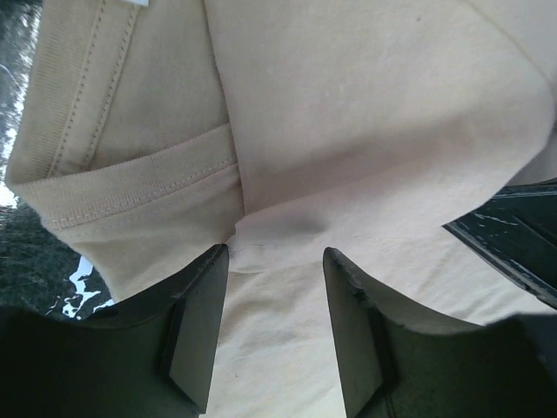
[request] Give me the depth of the cloth at pixel (287, 130).
[reply] 14.3 centimeters
[request] What's the lateral misalignment of the cloth at pixel (287, 130) relative to the jaws?
[reply] 0.5 centimeters right
